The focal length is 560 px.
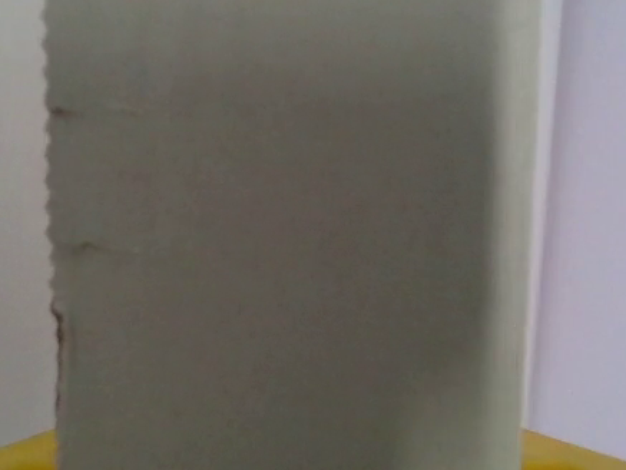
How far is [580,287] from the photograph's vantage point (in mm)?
538

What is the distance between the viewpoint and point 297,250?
49 millimetres

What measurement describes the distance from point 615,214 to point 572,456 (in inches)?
19.44

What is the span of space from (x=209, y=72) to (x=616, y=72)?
1.720ft

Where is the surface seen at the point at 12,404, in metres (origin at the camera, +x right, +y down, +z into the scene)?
(-0.079, 0.044, 0.144)

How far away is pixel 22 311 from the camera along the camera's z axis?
0.142 m

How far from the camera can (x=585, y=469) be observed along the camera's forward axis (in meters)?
0.071

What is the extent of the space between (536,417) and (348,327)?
618mm

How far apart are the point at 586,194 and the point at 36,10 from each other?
0.498m

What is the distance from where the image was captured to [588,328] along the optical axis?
543 mm

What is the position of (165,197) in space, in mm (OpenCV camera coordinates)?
(-13, -3, 48)

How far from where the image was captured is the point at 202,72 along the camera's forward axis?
47 mm

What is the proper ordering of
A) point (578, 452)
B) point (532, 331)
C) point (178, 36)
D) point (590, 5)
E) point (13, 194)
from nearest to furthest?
point (178, 36)
point (578, 452)
point (13, 194)
point (590, 5)
point (532, 331)

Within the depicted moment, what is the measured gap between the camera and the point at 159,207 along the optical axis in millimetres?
48

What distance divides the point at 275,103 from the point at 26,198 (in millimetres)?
114

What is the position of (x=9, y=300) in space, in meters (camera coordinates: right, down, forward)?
(-0.077, 0.017, 0.138)

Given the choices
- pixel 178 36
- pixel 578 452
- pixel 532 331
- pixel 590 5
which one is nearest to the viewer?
pixel 178 36

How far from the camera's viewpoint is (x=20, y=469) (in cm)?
6.8

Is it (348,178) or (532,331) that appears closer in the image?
(348,178)

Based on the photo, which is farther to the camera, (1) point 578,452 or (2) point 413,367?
(1) point 578,452

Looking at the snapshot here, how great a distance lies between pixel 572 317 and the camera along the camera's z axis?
0.549 meters

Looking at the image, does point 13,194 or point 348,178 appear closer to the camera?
point 348,178
